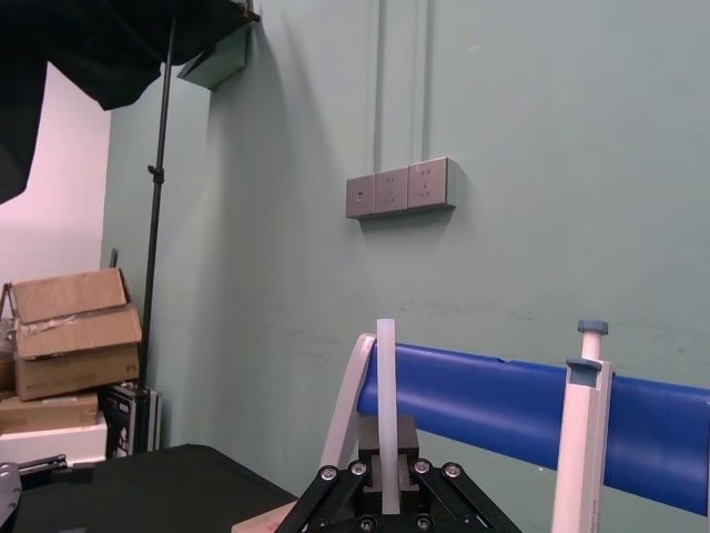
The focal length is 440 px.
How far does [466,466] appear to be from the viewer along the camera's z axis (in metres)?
0.765

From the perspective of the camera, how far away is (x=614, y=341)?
24.37 inches

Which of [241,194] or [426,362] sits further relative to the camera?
[241,194]

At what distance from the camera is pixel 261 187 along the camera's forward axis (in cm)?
130.2

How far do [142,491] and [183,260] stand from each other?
1141mm

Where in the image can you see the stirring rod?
(387,379)

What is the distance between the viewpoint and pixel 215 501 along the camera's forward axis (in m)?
0.628

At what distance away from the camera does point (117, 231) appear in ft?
7.530

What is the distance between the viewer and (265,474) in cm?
120.3

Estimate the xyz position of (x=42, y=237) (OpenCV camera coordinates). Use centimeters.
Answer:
(-165.7, -19.1, 226.5)

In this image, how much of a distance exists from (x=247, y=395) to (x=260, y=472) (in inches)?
8.47

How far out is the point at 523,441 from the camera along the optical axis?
1.002 ft

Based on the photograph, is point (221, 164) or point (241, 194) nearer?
point (241, 194)

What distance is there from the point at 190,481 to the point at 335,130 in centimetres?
81.5

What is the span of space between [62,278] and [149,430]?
2.203 feet

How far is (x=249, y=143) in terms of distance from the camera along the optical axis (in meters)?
1.370

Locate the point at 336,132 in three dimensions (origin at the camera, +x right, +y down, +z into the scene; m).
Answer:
(-0.056, -0.347, 1.076)

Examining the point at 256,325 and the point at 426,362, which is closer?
the point at 426,362
